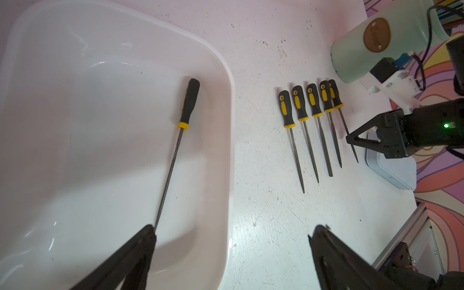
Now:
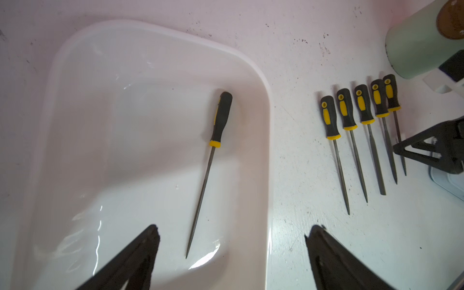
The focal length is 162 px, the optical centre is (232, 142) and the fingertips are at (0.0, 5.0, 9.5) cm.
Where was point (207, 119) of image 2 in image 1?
[175, 103]
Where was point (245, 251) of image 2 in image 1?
[213, 226]
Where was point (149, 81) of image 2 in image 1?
[118, 64]
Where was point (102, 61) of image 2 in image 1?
[67, 36]
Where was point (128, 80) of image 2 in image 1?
[95, 60]
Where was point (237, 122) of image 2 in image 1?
[204, 107]
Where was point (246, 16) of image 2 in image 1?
[214, 15]
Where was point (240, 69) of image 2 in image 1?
[208, 59]
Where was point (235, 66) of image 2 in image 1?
[204, 56]
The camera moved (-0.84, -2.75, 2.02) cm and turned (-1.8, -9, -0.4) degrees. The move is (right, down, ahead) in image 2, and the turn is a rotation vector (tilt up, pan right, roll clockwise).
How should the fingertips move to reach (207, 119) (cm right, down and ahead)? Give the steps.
Same point in image 1: (175, 103)
Lens distortion: small, but non-square pixels can throw off triangulation
Depth by eye ≈ 19.5 cm
Right of the camera = (x - centre x) * depth / focal length = (207 - 232) * 19.5 / 162 = -3.0 cm
Down from the camera = (y - centre y) * depth / focal length = (119 - 142) * 19.5 / 162 = -2.8 cm
From the fingertips = (right, down, depth) - fingertips = (-3.0, -2.8, 19.5) - (0.0, 5.0, 9.5) = (-3.0, -7.8, 10.0) cm
Between the fingers? no
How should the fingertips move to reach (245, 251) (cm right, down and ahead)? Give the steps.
Same point in image 1: (213, 226)
Lens distortion: small
Without the rotation = (213, 226) rotated by (1.8, 9, 0.4) degrees = (238, 219)
Disparity in y = 219 - 251 = -32 px
Pixels from centre = 219 - 142 = 77 px
Depth = (focal length * move down - pixels from centre * move ahead) / disparity = (162 * (-2.75) - 77 * 2.02) / (-32) = (-445.5 - 155.54) / (-32) = -601.04 / (-32) = 18.8 cm
Right of the camera ≈ 1.5 cm
Down from the camera ≈ 11.8 cm
From the fingertips = (right, down, depth) - fingertips = (1.5, 11.8, 18.8) - (0.0, 5.0, 9.5) = (1.5, 6.8, 9.3) cm
Between the fingers? no
